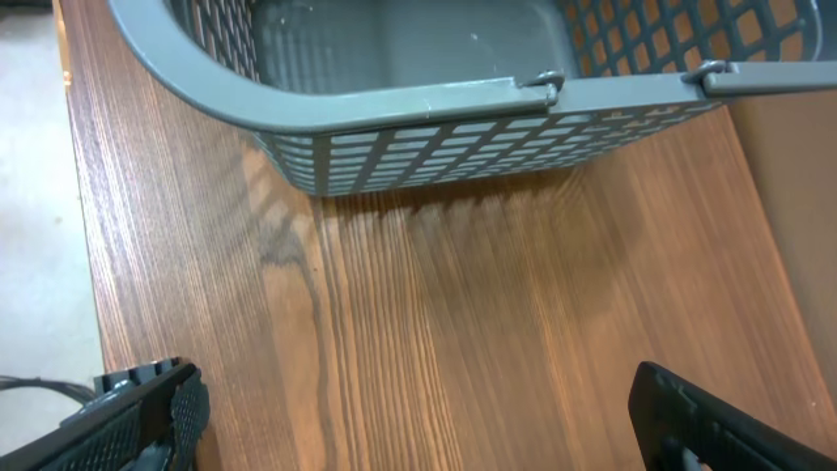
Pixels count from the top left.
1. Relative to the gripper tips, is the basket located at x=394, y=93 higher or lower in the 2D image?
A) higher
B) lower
A)
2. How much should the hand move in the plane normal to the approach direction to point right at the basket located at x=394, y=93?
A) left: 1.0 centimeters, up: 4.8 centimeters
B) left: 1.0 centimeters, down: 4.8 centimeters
A)
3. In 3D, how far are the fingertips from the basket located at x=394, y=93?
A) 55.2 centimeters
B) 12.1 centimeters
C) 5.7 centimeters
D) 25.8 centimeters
B)
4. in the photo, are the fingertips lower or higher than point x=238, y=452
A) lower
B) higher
B)
